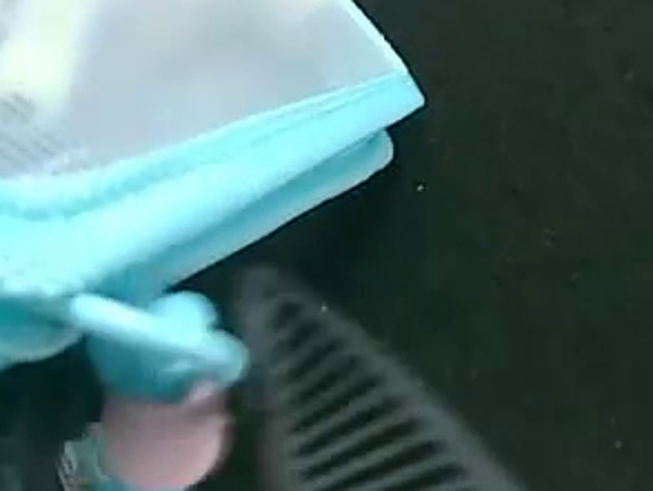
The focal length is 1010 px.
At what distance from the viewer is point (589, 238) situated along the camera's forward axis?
27.7 cm

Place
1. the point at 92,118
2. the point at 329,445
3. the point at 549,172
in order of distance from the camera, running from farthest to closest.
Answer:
the point at 549,172, the point at 92,118, the point at 329,445

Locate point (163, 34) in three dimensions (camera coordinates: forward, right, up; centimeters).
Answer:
(23.5, -3.9, 5.0)

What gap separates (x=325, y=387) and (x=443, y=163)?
16.6cm

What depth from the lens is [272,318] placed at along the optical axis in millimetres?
125

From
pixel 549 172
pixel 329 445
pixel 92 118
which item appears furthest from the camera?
pixel 549 172

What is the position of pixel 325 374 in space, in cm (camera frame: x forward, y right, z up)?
(11.5, 0.0, -1.4)

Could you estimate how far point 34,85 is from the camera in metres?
0.213

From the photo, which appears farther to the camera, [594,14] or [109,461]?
[594,14]

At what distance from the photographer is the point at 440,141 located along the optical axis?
27.5 centimetres

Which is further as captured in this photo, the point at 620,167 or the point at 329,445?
the point at 620,167

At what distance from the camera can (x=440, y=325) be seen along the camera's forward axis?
0.248 meters

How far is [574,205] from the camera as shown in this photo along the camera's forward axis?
28.1cm

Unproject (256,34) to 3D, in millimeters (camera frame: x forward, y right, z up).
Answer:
(246, -17, 52)

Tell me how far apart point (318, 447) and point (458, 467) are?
1.4cm

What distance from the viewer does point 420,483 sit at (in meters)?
0.098

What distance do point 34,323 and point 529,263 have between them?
186 millimetres

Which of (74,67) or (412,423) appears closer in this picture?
(412,423)

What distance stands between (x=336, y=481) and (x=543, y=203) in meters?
0.190

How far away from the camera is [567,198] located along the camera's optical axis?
281 mm

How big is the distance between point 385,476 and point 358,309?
14.2 cm

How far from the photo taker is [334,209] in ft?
0.828
